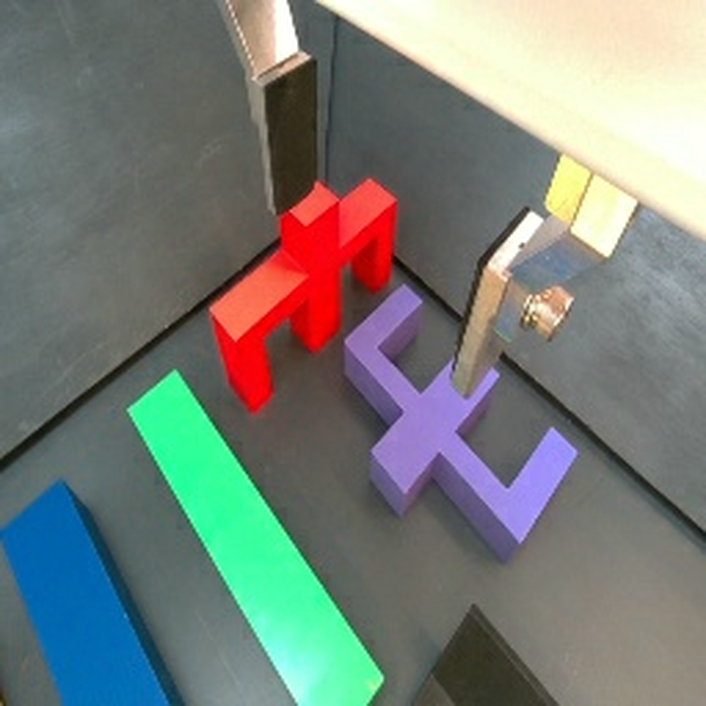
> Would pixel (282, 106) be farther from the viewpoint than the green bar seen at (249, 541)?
nope
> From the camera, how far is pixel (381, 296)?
The photo places pixel (381, 296) at a depth of 0.382 m.
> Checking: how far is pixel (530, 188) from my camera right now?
Judging by eye, pixel (530, 188) is 0.334 m from the camera.
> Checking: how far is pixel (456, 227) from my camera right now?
Measured from the camera, pixel (456, 227) is 0.365 m away.
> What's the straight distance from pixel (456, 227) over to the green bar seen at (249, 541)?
As the crow flies, pixel (456, 227) to the green bar seen at (249, 541) is 0.250 m.
